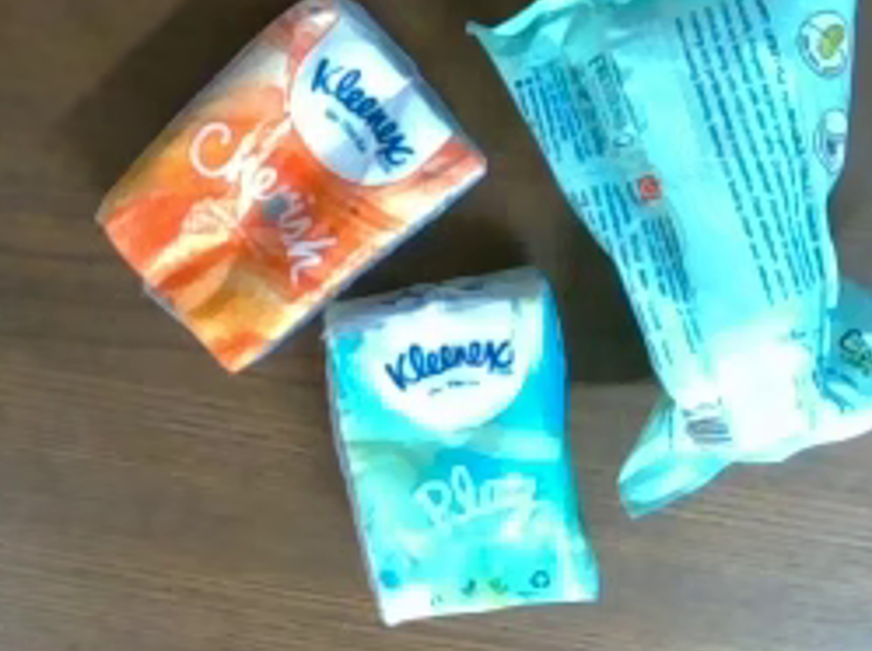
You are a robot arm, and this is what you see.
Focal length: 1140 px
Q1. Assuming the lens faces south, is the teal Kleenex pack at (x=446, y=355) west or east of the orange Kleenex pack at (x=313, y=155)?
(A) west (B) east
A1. A

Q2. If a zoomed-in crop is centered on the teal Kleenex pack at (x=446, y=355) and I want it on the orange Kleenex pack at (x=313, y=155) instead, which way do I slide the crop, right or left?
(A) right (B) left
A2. B

